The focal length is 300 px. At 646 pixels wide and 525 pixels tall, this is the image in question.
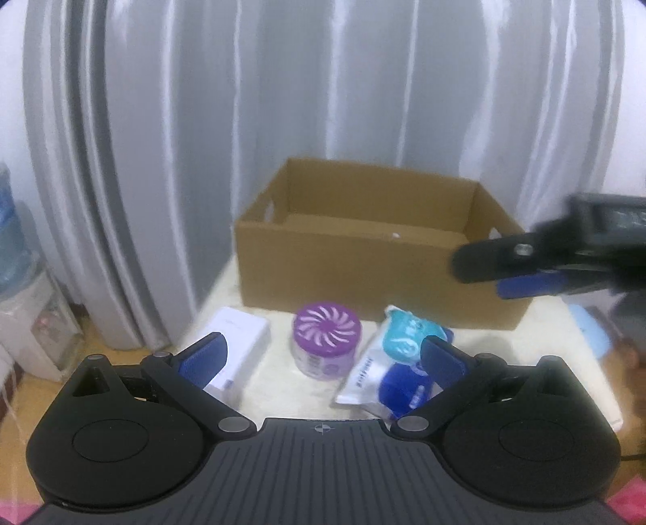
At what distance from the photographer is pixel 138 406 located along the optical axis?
60 millimetres

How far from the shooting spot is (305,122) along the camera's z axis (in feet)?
1.72

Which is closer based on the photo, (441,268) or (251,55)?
(441,268)

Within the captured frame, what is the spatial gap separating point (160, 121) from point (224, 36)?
0.706ft

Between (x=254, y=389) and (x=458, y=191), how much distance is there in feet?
1.48

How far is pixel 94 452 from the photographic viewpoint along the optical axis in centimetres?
4.1

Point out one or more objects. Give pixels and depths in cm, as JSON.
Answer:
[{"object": "white carton", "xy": [238, 343], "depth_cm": 23.8}, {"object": "purple-lidded jar", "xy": [325, 335], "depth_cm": 24.0}, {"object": "grey curtain", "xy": [202, 121], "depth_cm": 53.9}, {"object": "open cardboard box", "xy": [363, 259], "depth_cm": 27.6}, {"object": "cream table", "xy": [557, 323], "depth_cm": 32.7}]

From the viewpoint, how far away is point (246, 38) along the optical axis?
0.44 m

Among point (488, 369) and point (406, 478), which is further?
point (488, 369)

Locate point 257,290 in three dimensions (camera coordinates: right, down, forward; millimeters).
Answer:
(-68, 19, 303)

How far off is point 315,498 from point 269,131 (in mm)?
598

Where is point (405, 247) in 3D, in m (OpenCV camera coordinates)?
(0.073, -0.022, 0.265)

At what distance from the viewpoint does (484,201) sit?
0.43m

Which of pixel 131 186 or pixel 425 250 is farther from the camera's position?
pixel 131 186

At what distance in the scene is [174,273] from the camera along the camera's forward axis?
2.144ft

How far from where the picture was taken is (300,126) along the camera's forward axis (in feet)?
1.73

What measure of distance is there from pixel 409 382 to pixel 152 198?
0.58 m

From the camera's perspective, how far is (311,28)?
0.41 m
